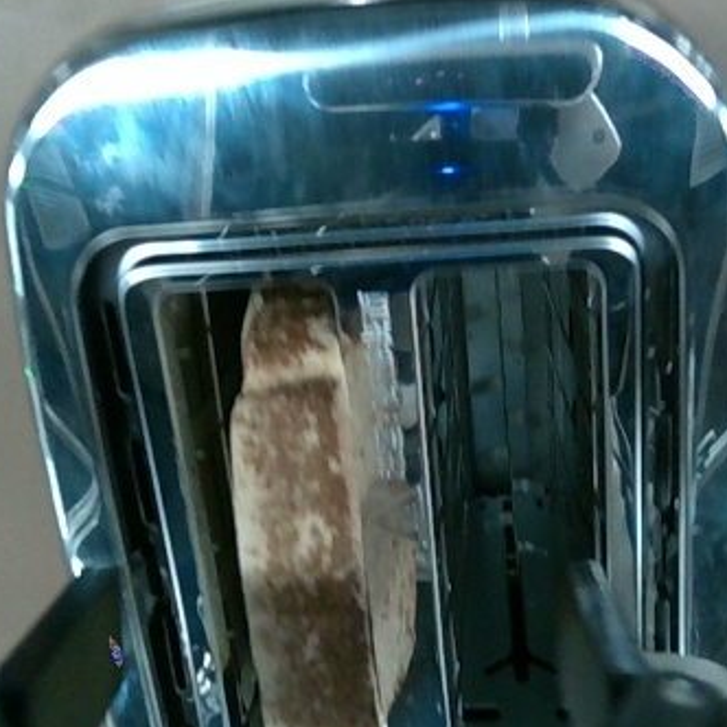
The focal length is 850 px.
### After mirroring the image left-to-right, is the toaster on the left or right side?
left

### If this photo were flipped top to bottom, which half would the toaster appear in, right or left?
right

